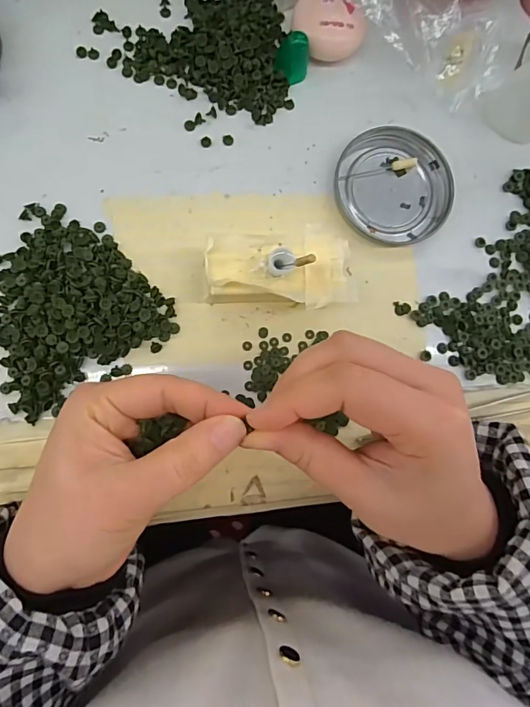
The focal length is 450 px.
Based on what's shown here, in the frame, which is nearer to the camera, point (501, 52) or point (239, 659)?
point (239, 659)

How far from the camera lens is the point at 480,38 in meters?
0.308

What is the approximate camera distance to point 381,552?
0.238 meters

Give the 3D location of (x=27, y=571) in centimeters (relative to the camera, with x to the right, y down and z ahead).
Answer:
(-10.0, 9.0, 18.8)

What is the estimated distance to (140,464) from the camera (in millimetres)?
186

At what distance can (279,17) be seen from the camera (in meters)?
0.292

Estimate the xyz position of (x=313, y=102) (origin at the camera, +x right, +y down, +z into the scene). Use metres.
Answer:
(0.033, -0.174, 0.296)

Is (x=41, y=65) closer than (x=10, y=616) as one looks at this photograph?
No

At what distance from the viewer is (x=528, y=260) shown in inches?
12.39

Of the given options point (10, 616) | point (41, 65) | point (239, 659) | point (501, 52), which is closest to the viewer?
point (10, 616)

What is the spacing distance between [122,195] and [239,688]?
272mm

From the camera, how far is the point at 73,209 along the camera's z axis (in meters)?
0.265

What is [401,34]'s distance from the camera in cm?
29.7

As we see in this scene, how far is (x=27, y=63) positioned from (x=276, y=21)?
170 mm

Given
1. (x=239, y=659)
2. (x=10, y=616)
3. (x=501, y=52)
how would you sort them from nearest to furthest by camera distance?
(x=10, y=616) < (x=239, y=659) < (x=501, y=52)

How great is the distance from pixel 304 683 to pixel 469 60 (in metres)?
0.388

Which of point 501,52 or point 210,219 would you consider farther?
point 501,52

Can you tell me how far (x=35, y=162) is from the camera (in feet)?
0.861

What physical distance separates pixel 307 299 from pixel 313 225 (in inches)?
1.75

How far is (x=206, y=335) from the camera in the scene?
11.00 inches

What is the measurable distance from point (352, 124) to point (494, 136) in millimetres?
100

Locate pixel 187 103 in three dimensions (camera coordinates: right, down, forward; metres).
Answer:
(-0.052, -0.167, 0.280)

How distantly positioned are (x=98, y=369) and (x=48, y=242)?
8.3 cm
